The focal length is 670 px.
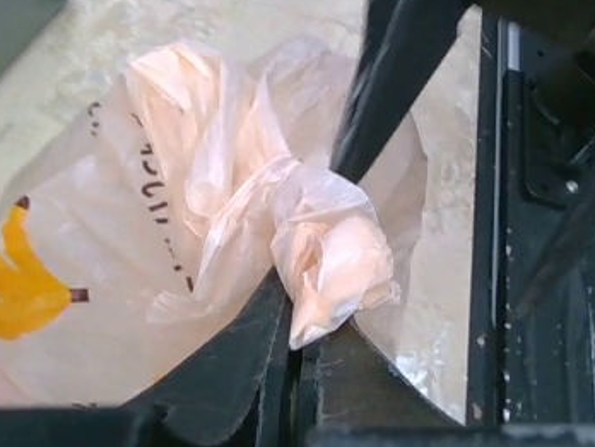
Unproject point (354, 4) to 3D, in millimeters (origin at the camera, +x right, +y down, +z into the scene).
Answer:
(48, -182, 540)

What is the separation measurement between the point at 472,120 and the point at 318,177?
15.91 inches

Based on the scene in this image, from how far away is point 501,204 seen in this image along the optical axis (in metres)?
0.48

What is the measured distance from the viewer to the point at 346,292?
0.373 feet

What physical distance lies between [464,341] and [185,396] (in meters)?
0.36

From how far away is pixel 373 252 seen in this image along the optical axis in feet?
0.39

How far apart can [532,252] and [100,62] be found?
0.33m

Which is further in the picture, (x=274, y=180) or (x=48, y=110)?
(x=48, y=110)

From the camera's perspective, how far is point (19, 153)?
1.339ft

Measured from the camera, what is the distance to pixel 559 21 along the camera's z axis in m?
0.18

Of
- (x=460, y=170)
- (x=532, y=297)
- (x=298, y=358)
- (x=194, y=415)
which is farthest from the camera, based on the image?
(x=460, y=170)

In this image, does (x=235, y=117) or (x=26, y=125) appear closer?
(x=235, y=117)

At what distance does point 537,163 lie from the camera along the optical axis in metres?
0.50

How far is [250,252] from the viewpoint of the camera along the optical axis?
0.473ft

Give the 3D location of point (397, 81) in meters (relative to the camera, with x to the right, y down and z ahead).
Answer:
(0.028, -0.040, 0.184)

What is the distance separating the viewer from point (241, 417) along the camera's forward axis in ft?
0.24

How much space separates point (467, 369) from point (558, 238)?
27.4 cm

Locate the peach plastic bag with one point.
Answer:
(127, 252)
